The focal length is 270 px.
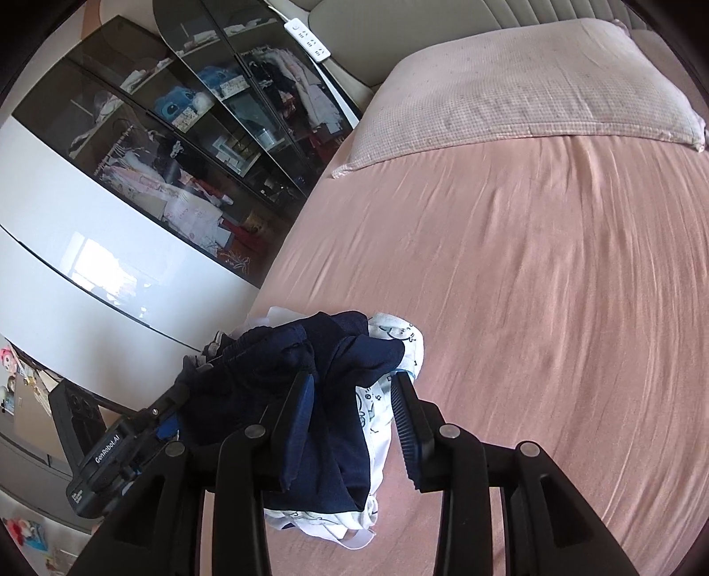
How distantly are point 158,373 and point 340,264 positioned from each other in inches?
42.98

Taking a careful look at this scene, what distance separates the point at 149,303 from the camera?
2.994 ft

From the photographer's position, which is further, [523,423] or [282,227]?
[282,227]

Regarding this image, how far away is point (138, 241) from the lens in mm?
848

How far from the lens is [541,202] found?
0.751ft

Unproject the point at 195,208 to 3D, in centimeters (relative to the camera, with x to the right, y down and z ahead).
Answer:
(-72.7, -44.9, 103.3)

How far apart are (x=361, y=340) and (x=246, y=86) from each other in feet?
5.173

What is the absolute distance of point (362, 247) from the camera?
0.372 metres

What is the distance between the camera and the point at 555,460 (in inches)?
5.29

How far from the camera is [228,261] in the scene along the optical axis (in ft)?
3.923

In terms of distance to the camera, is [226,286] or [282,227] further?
[282,227]

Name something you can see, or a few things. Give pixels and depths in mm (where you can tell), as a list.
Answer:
- white printed garment (381, 424): 200 mm
- checked pillow (523, 89)

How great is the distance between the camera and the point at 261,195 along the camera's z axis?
50.22 inches

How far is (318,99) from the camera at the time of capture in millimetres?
1250

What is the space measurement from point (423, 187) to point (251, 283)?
1.120m

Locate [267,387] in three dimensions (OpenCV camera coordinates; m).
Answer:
(-0.056, 0.052, 0.164)

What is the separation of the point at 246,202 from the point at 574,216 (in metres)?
1.402

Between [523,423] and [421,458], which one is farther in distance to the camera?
[523,423]
